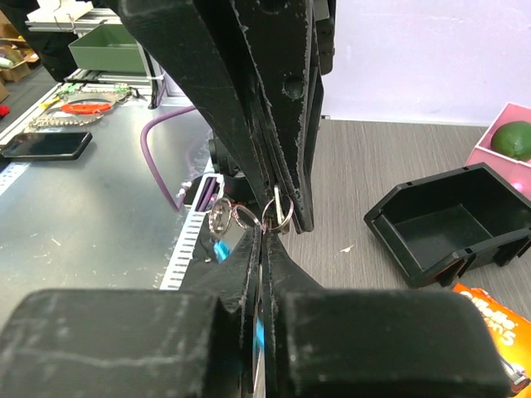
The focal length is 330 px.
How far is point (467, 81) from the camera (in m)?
0.638
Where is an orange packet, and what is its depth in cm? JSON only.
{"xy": [509, 329], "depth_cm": 3.3}
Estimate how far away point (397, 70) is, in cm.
63.9
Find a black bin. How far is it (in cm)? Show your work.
Location: (446, 224)
Opposite edges: (434, 175), (468, 269)
Size in the image = √((468 - 434)² + (269 - 175)²) = 100 px
Real size ≈ 12.9 cm
Depth = focal length × real size / size in the image = 330 × 12.9 / 100 = 42.6 cm
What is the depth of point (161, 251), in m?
0.457
